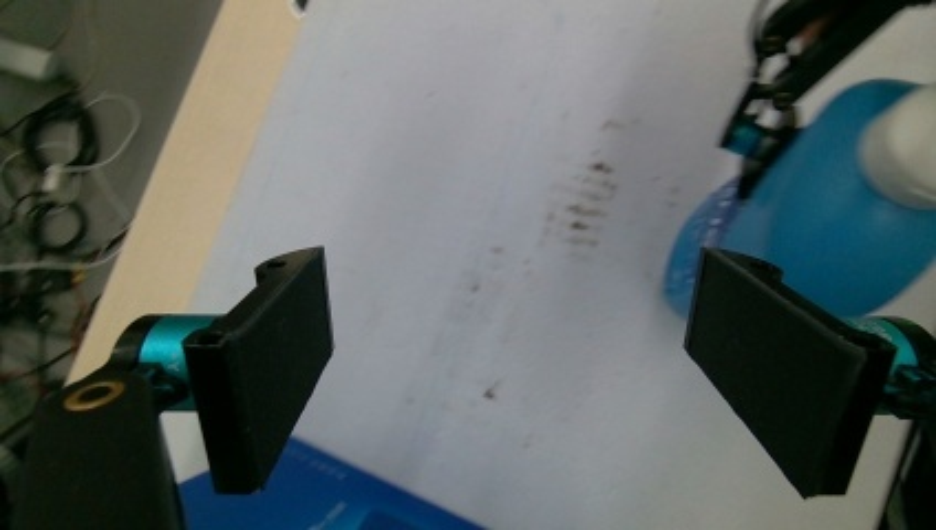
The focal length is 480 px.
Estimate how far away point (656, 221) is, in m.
0.338
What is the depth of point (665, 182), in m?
0.340
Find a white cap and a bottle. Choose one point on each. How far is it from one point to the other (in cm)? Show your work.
White cap: at (899, 140), depth ≈ 13.5 cm
Bottle: at (833, 219), depth ≈ 15.3 cm
Offset across the image ≈ 2.1 cm
Depth offset = 15.3 - 13.5 = 1.8 cm
Straight-line distance = sqrt(offset across the image^2 + depth offset^2) = sqrt(2.1^2 + 1.8^2) = 2.8 cm
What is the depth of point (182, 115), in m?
0.416
